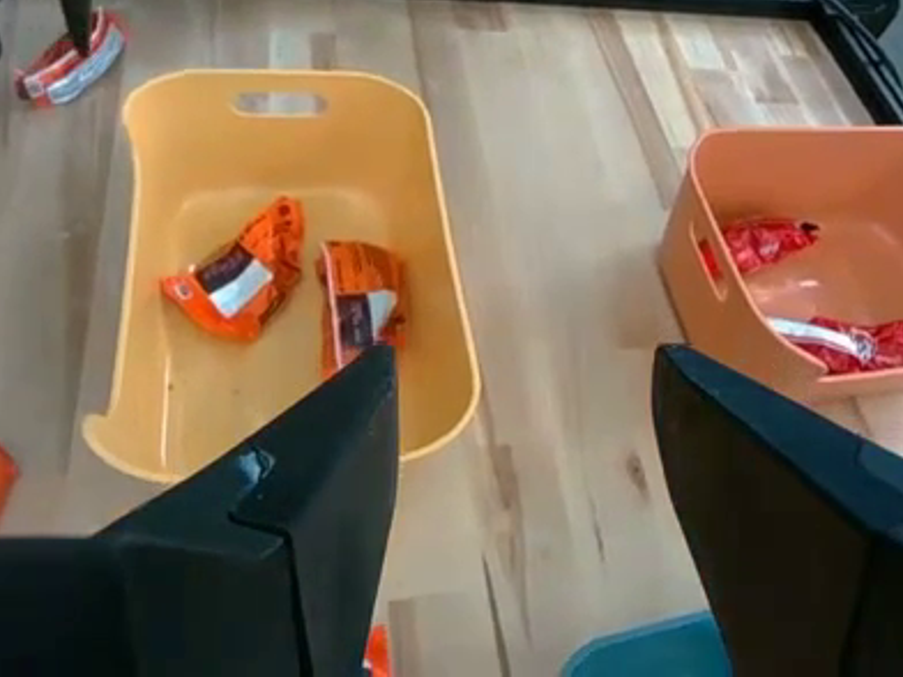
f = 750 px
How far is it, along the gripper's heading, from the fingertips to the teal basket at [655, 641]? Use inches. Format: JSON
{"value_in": 3.7}
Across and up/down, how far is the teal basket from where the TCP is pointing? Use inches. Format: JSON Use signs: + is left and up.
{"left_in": -1.9, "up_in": -6.0}
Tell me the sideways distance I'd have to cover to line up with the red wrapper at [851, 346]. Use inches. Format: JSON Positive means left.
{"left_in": -7.1}
